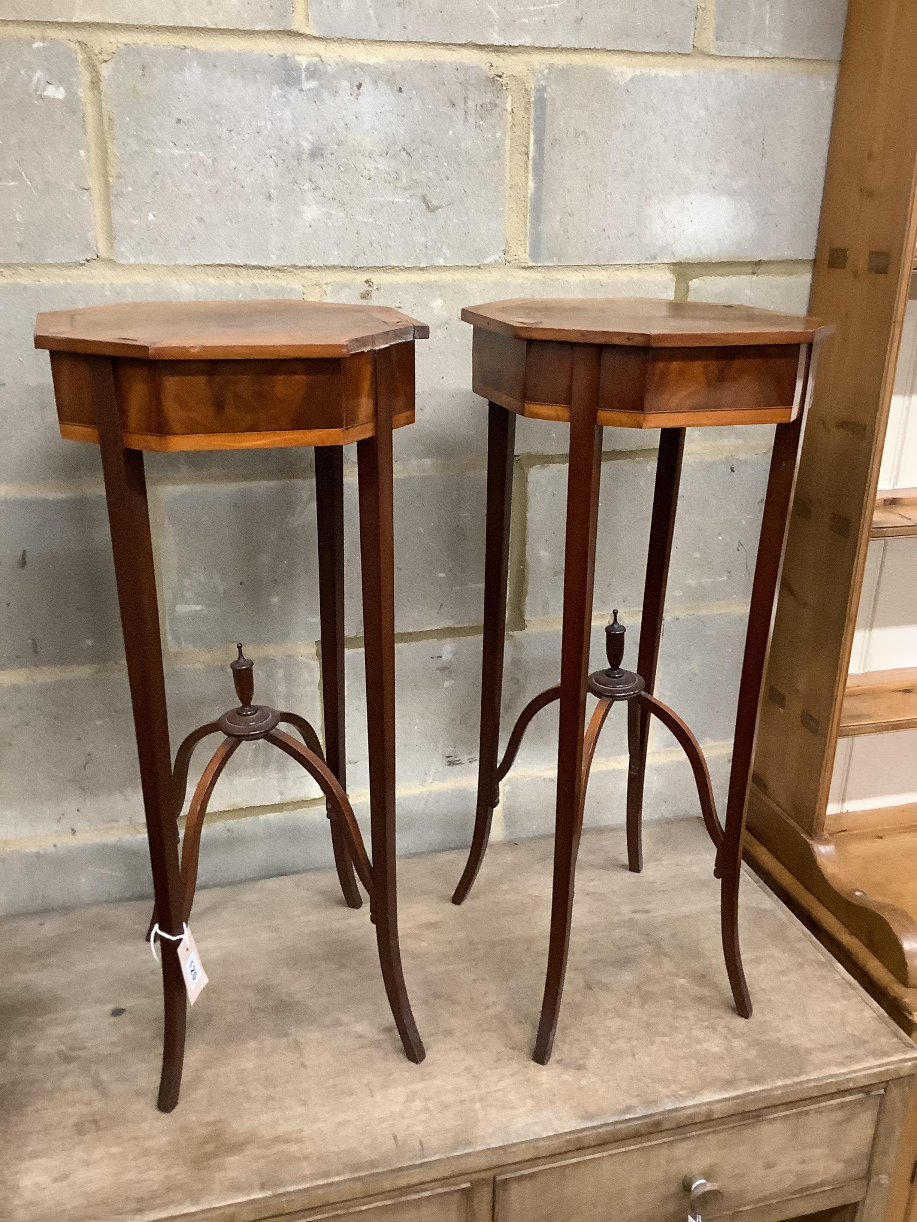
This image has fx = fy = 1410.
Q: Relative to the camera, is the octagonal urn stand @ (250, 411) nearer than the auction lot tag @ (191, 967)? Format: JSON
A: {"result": true}
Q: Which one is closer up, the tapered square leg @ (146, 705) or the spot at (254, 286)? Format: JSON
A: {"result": "tapered square leg @ (146, 705)"}
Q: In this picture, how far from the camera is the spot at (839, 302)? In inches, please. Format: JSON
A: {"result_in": 61.0}
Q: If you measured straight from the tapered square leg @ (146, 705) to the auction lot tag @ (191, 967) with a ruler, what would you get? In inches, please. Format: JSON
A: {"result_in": 10.2}
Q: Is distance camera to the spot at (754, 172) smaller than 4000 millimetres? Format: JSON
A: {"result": true}
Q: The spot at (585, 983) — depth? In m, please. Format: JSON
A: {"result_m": 1.465}
